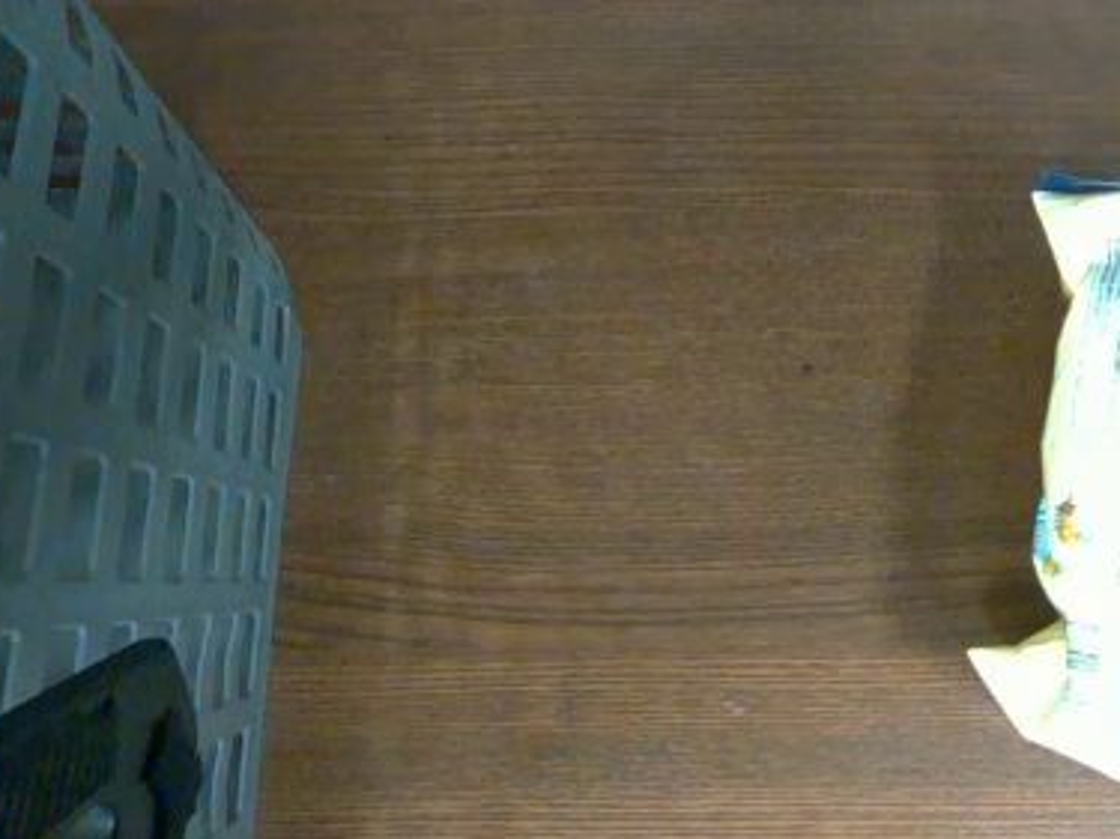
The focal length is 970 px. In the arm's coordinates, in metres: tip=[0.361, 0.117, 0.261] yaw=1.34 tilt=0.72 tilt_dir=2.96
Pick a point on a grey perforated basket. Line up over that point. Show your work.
Grey perforated basket: at (10, 338)
Where the gripper would land: (707, 632)
Gap right in the image ~ -0.130 m
Gap up in the image ~ 0.056 m
Image right, in the arm's axes = (cos(yaw), sin(yaw)) = (cos(1.34), sin(1.34)) = (0.229, 0.973)
Image up, in the arm's axes = (-sin(yaw), cos(yaw)) = (-0.973, 0.229)
Move = gap right * image right + gap up * image up = -0.130 * (0.229, 0.973) + 0.056 * (-0.973, 0.229) = (-0.084, -0.114) m
Goal = tip + move = (0.361, 0.117) + (-0.084, -0.114) = (0.277, 0.003) m
Length of the move = sqrt((-0.084)**2 + (-0.114)**2) = 0.142 m
Lined up already (within 0.02 m)? 0.142 >= 0.02, so no
